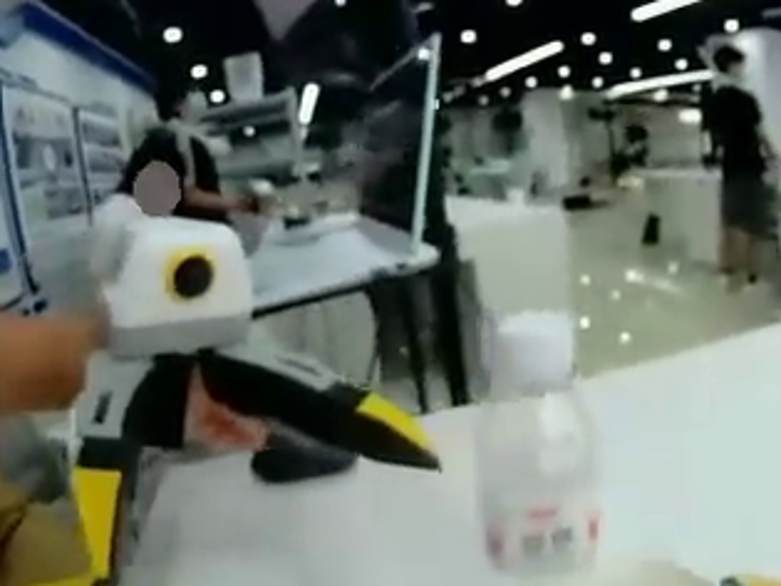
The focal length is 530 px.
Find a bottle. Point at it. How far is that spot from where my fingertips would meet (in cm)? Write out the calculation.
Where the fingertips would meet: pixel (453, 572), depth ≈ 12.8 cm
Bottle: pixel (534, 428), depth ≈ 20.9 cm
Forward = object depth − fingertip depth = 20.9 − 12.8 = 8.1 cm
Right of the fingertips ≈ 3.9 cm
Down from the fingertips ≈ -2.6 cm
Straight-line distance = √(forward² + right² + down²) = √(8.1² + 3.9² + (-2.6)²) = 9.4 cm
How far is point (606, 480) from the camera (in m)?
0.382
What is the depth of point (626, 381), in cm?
53.3
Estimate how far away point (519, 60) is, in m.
4.807
